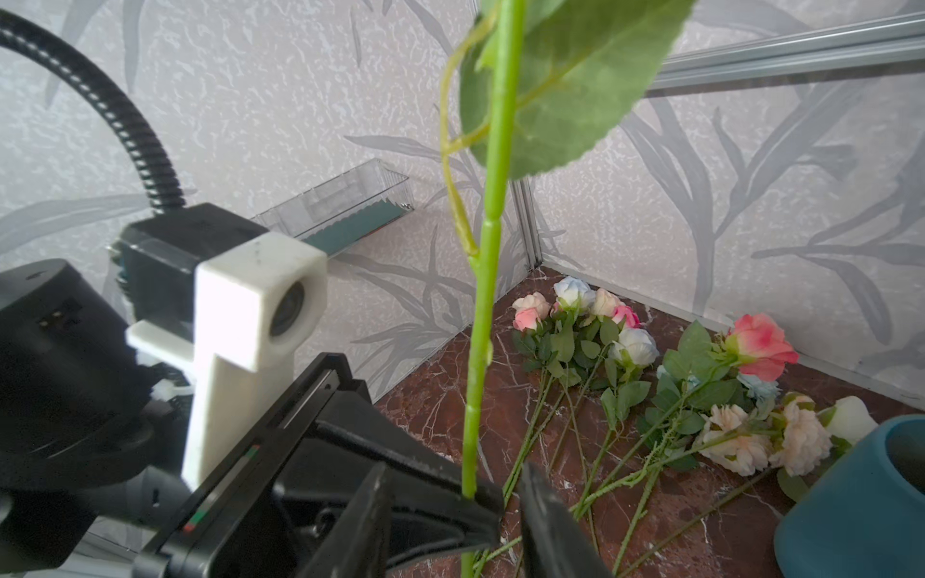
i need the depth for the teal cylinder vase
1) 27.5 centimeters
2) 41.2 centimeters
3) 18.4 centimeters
1)
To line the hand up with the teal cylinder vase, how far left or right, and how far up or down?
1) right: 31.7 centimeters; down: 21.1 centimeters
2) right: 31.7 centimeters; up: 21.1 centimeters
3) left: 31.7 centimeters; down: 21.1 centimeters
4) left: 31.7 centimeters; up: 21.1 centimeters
1)
